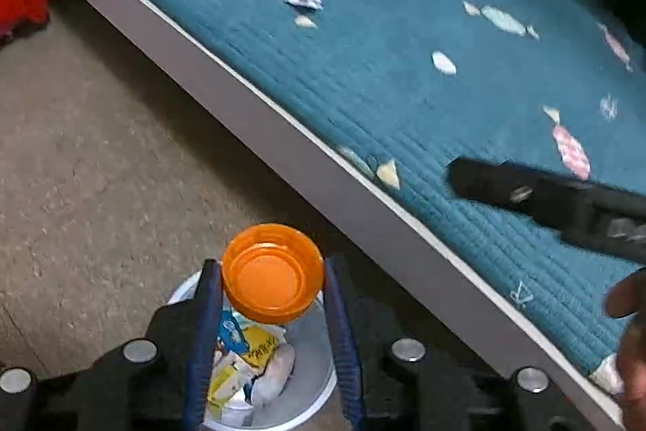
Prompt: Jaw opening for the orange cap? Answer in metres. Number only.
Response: 0.030

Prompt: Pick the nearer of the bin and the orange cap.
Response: orange cap

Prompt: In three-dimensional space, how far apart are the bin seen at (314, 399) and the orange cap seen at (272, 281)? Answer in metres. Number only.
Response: 0.480

